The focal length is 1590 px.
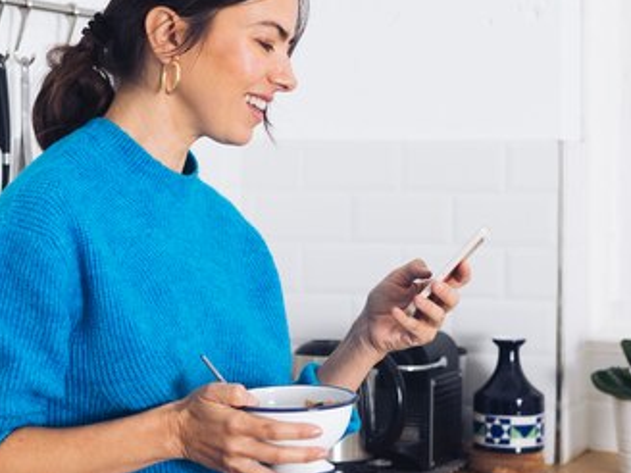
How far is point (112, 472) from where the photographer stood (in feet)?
5.26

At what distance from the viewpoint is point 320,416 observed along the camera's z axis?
1631 mm

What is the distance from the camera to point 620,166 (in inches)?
128

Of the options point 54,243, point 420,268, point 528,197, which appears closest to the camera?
point 54,243

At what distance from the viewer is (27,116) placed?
2.45 metres

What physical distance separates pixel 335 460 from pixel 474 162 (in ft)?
2.23

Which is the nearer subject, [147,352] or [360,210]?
[147,352]

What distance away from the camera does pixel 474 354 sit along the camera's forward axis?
3135mm

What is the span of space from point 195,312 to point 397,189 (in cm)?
143

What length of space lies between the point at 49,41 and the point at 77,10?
0.08m

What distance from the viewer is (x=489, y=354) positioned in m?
3.13

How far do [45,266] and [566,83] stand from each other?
1694 millimetres

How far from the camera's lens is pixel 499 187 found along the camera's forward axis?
311 cm

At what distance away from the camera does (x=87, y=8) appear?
8.69ft

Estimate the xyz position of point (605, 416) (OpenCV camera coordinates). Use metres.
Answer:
(0.58, 0.36, 3.23)

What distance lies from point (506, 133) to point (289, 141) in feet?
1.44

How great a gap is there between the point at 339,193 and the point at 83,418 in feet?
5.13

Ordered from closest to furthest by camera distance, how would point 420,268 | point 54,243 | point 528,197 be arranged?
point 54,243 < point 420,268 < point 528,197

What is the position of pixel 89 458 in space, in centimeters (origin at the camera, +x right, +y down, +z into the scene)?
(-23, 22, 159)

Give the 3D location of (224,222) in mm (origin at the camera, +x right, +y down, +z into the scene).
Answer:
(-113, -18, 1962)

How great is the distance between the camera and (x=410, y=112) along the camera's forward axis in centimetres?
314

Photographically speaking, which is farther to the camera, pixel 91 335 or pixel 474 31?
pixel 474 31

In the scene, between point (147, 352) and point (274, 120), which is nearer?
point (147, 352)
